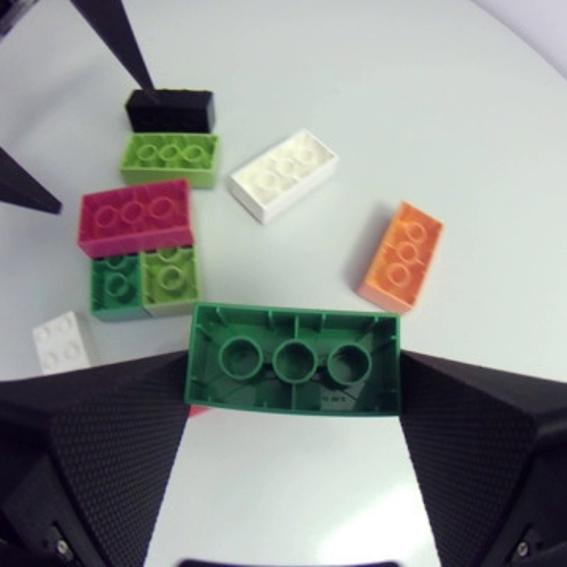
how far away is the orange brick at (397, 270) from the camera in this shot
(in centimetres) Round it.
20 cm

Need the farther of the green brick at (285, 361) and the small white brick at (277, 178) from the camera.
The small white brick

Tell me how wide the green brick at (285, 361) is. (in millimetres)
31 mm

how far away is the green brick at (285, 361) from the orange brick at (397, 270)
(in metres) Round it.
0.12 m

